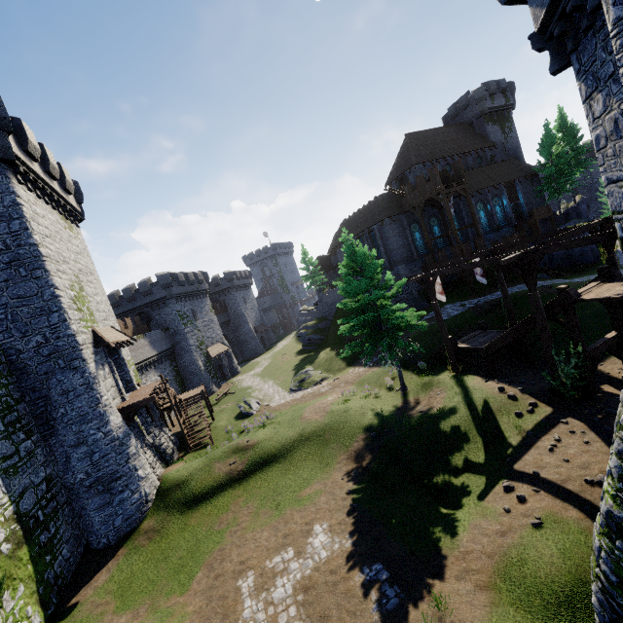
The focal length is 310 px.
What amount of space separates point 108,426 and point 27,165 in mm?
14982

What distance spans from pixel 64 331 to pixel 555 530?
2149 cm

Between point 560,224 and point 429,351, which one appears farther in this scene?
point 560,224

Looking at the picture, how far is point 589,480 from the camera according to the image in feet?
31.2

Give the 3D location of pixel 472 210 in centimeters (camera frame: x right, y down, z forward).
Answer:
(1615, -1010, 3123)

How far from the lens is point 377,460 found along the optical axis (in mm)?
15102

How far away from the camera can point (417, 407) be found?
17906mm

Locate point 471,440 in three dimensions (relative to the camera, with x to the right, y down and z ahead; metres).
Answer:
(6.99, 5.63, 13.60)

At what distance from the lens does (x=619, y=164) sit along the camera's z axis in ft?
27.5

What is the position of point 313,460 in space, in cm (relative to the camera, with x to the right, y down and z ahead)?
(14, 834, 1739)

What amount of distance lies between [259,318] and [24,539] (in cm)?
5622

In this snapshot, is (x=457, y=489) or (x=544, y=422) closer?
(x=457, y=489)

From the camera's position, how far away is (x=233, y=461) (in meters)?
18.6

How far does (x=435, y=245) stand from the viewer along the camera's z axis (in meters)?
38.3

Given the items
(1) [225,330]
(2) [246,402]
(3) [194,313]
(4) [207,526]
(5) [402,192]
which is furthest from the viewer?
(1) [225,330]

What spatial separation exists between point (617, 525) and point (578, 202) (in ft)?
175

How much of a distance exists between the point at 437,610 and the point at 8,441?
1722cm

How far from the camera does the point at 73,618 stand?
11875mm

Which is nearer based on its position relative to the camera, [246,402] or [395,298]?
[246,402]

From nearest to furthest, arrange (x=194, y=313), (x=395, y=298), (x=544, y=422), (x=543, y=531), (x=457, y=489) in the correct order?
1. (x=543, y=531)
2. (x=457, y=489)
3. (x=544, y=422)
4. (x=395, y=298)
5. (x=194, y=313)

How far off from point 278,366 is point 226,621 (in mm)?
35334

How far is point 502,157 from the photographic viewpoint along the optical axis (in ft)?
153

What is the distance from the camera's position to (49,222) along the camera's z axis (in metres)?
18.7
